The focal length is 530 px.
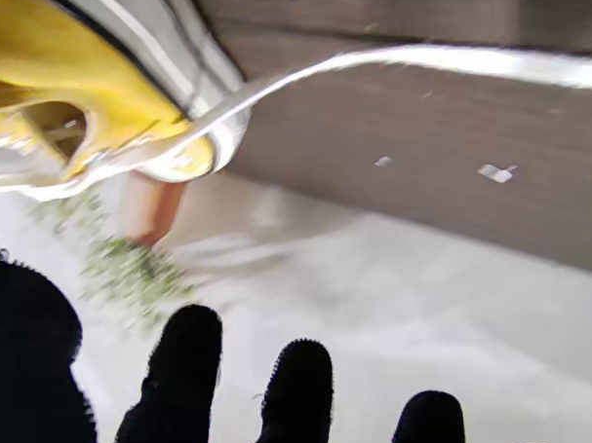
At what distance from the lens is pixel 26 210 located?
64.5 centimetres

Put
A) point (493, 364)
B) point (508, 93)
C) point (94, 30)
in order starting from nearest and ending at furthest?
point (94, 30) < point (508, 93) < point (493, 364)

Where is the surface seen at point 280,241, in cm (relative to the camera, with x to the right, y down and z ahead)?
(-1.7, 2.2, 53.5)

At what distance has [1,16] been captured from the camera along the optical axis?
116 mm

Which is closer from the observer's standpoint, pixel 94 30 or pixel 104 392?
pixel 94 30

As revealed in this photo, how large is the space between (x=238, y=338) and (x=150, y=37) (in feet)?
1.378

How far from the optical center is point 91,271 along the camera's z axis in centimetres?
60.8

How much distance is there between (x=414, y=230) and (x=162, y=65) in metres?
0.362

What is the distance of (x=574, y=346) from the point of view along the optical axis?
42.4 centimetres

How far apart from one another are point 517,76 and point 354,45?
0.052 meters

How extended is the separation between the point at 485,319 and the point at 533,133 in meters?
0.277

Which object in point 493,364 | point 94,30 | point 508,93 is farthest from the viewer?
point 493,364

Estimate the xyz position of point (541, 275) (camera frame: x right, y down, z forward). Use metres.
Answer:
(0.196, 0.044, 0.444)

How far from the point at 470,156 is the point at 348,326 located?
0.264m

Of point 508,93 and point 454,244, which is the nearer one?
point 508,93

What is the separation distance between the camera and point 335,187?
0.463 metres

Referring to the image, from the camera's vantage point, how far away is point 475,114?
8.24 inches

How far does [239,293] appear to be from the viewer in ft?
1.776

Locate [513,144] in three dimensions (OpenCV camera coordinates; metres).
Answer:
(0.087, -0.030, 0.225)

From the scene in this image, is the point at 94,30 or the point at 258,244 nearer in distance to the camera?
the point at 94,30

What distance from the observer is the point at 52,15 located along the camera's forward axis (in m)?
0.124

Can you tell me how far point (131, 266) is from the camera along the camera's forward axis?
59.2 cm

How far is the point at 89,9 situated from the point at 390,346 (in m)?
0.404
